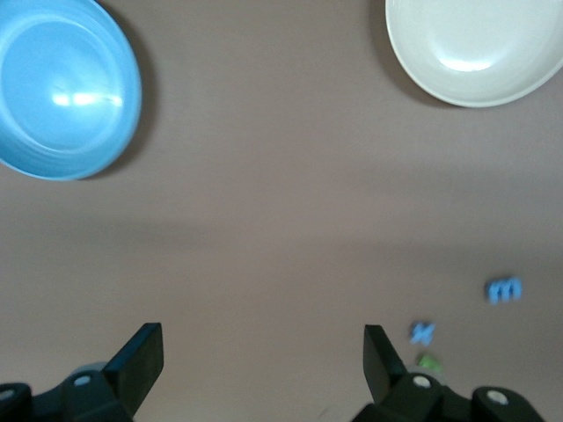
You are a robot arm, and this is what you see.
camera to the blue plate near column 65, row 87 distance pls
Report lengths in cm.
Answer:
36.6 cm
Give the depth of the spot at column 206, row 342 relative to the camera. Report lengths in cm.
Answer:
43.8 cm
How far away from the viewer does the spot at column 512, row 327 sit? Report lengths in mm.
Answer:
428 mm
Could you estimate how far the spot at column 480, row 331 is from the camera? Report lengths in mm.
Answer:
430 mm
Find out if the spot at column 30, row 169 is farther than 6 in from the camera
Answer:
Yes
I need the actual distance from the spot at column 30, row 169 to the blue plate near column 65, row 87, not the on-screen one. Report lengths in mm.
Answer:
98 mm
